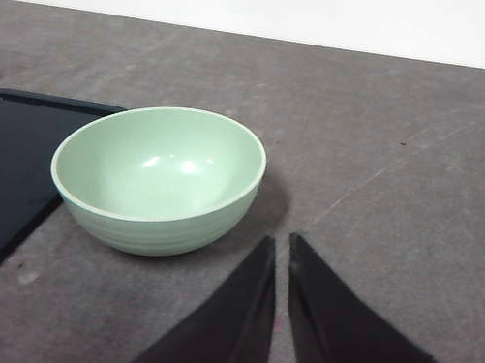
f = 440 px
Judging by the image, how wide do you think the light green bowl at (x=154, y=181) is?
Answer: about 0.121 metres
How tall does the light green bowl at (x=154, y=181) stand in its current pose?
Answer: about 0.056 metres
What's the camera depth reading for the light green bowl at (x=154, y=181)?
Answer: about 0.353 metres
